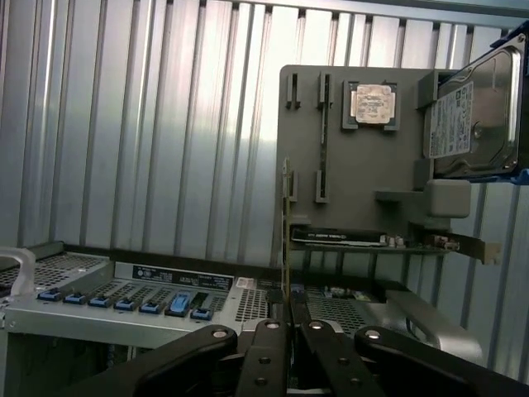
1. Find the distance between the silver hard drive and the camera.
In this image, the depth of the silver hard drive is roughly 10.9 inches.
